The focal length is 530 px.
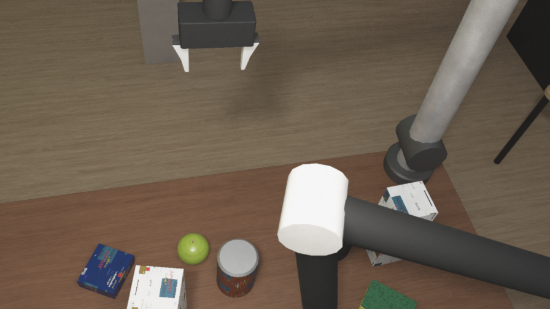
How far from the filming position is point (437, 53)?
2671 mm

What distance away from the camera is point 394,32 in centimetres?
273.0

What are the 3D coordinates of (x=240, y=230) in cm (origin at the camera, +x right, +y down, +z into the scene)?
(-7.1, 15.7, 108.8)

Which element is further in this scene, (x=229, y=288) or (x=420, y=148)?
(x=420, y=148)

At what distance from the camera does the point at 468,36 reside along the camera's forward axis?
2.844 ft

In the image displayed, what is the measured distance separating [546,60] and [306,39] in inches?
45.83

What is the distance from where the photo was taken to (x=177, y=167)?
210.7 cm

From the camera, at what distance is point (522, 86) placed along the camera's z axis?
259.3 cm

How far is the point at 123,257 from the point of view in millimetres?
998

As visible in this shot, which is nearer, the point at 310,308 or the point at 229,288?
the point at 310,308

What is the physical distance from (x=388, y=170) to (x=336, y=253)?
627 mm

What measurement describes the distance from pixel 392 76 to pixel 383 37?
0.281 m

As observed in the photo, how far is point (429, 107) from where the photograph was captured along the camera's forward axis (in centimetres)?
102.3

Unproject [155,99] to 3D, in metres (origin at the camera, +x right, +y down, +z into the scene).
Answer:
(-0.523, -0.241, 2.300)

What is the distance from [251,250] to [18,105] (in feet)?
5.488

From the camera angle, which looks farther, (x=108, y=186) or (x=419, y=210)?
(x=108, y=186)

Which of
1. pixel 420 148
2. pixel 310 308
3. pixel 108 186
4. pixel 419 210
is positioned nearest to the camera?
pixel 310 308

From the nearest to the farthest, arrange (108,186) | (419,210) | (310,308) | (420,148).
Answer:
1. (310,308)
2. (419,210)
3. (420,148)
4. (108,186)

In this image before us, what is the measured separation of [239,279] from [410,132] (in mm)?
480

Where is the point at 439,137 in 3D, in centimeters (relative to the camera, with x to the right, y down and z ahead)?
(33.8, -3.5, 108.2)

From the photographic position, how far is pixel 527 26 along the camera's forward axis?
2633 millimetres

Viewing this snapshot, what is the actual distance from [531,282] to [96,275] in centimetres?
72.9

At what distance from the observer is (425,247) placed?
56.1 cm
